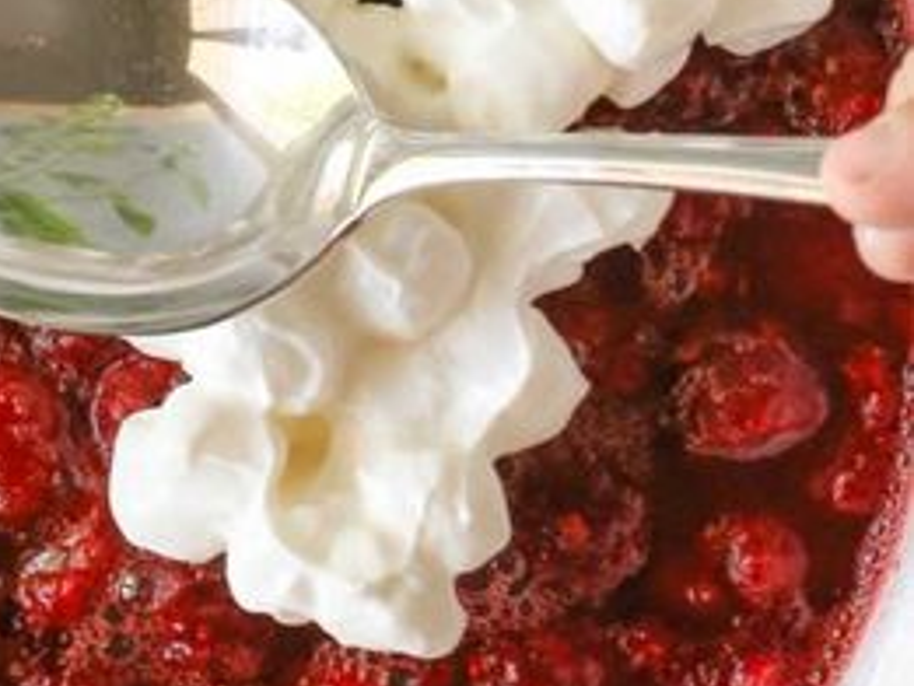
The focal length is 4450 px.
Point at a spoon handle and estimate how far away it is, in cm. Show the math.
Location: (611, 162)
Opposite edges: (386, 159), (821, 166)
Apparent size = sqrt((821 - 386)^2 + (166 - 159)^2) = 435 px
Actual size ≈ 5.1 cm
Depth = focal length * actual size / apparent size = 4450 * 5.1 / 435 = 52.2 cm
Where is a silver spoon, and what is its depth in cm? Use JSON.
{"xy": [141, 138], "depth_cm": 55.8}
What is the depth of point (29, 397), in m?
0.574
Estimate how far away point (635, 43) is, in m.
0.538
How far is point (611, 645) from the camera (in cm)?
57.2
